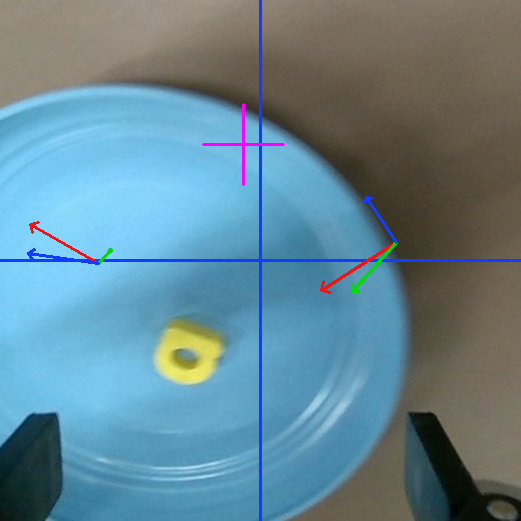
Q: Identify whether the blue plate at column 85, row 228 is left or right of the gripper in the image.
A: Left
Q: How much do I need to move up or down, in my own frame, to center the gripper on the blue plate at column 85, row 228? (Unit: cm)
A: Up 4.7 cm
